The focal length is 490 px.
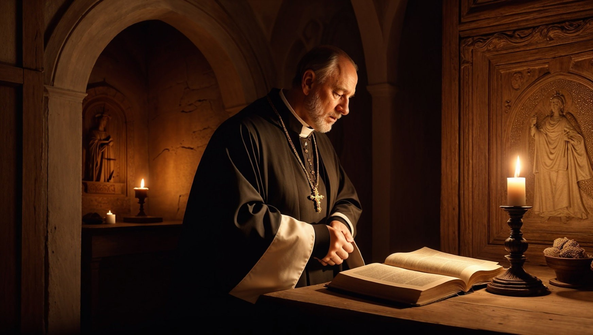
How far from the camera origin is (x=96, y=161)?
5.49 m

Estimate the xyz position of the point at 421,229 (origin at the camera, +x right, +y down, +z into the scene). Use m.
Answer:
(1.11, 0.55, 4.37)

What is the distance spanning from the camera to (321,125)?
2730 mm

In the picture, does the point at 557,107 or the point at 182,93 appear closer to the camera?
the point at 557,107

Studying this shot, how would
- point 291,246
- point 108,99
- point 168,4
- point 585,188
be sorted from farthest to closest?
point 108,99 → point 168,4 → point 585,188 → point 291,246

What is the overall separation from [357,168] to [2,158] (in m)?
2.94

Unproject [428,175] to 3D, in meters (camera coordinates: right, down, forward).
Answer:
(1.17, 0.07, 4.36)

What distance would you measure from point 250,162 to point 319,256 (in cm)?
56

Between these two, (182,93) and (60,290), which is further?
(182,93)

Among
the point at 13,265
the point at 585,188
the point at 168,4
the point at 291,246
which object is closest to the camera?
the point at 291,246

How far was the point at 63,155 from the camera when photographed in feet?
10.6

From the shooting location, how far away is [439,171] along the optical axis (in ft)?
14.1

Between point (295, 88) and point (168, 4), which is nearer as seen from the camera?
point (295, 88)

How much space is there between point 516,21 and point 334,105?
1.06m

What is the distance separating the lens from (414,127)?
4.39 m

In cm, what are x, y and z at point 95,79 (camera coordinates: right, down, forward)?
(-227, -99, 553)

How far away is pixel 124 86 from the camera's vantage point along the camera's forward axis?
5.87m

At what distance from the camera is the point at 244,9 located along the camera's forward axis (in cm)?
458

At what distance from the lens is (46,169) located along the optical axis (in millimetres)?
3121

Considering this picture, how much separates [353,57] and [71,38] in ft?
8.34

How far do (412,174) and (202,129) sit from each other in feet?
7.84

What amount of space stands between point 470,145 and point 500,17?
0.70m

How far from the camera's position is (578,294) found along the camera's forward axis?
1.76m
